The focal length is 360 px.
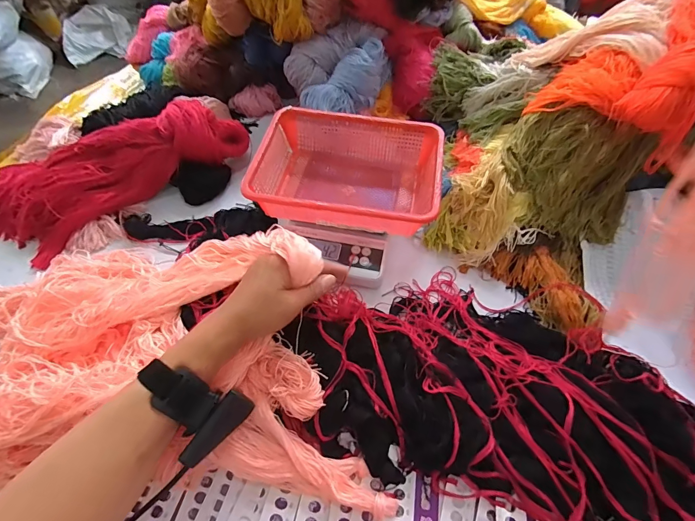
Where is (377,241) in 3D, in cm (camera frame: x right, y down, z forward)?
(4.2, -2.7, 49.9)

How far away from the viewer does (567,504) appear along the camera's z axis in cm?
34.0

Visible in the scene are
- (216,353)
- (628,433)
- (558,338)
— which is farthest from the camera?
(558,338)

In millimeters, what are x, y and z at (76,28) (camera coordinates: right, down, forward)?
(-1437, -1229, 1927)

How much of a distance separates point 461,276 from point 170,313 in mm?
376

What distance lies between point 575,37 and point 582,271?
0.336m

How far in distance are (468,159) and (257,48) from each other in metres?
0.426

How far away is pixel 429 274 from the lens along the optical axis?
19.90 inches

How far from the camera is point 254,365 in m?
0.392

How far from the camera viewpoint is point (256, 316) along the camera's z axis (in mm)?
340

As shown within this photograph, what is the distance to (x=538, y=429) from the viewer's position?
1.227 feet

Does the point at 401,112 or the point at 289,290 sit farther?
the point at 401,112

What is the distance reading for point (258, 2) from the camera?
56.4 cm

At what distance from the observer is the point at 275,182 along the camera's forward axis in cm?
52.8

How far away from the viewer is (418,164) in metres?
0.555

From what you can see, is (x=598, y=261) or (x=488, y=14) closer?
(x=598, y=261)

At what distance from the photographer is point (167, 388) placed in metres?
0.295

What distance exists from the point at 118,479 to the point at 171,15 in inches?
33.51

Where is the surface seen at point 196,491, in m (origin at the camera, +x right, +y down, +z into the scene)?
(-0.149, 0.227, 0.360)

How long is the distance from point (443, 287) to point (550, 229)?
0.565 ft

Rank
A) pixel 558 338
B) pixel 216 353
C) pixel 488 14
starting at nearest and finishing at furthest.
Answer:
pixel 216 353, pixel 558 338, pixel 488 14

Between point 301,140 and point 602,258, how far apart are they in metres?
0.474
